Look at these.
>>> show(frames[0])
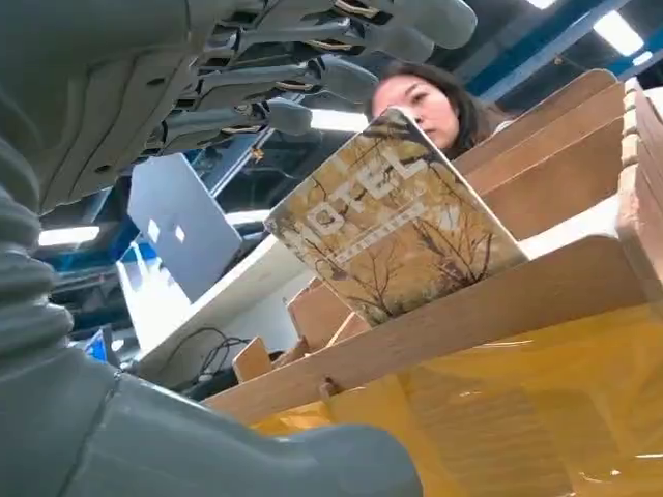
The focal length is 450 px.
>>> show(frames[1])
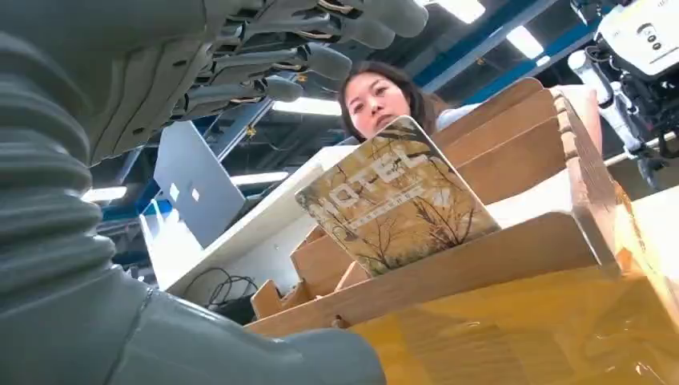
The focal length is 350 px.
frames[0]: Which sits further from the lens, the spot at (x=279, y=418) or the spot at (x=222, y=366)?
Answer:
The spot at (x=222, y=366).
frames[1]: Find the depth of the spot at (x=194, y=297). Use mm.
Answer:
~1024 millimetres.
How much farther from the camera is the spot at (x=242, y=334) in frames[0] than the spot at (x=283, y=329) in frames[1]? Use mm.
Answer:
833 millimetres.
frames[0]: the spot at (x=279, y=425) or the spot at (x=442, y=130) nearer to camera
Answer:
The spot at (x=279, y=425).
